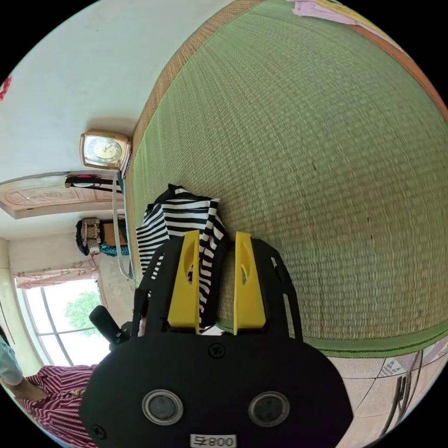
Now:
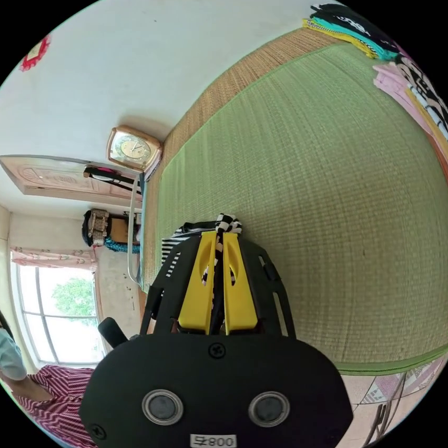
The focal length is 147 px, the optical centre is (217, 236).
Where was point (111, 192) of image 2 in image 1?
[96, 197]
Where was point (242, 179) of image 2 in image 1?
[184, 143]
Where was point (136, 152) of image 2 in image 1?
[108, 152]
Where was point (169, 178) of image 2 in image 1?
[138, 168]
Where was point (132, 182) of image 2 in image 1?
[111, 182]
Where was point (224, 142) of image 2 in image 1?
[171, 116]
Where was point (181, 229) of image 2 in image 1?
[146, 212]
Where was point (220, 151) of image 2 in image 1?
[168, 126]
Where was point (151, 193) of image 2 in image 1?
[128, 188]
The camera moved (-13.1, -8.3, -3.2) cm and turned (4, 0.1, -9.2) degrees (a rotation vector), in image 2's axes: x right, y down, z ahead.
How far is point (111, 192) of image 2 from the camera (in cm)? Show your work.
Same point in image 1: (96, 197)
Lens distortion: too large to triangulate
Depth ≈ 199.9 cm
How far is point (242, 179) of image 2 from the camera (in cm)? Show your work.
Same point in image 1: (184, 143)
Lens distortion: too large to triangulate
Depth ≈ 42.8 cm
